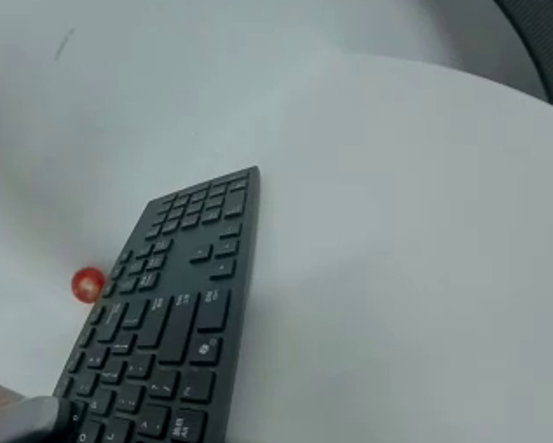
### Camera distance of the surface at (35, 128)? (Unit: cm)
33.5 cm from the camera.

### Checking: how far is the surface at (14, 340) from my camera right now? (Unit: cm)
Looks like 39.5 cm.

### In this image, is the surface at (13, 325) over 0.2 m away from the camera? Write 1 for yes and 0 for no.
1

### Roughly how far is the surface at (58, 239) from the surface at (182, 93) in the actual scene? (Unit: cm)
Estimated: 39.6 cm.

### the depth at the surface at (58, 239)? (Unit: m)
Somewhere near 0.444 m.

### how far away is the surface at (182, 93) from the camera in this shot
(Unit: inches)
14.7 in from the camera.

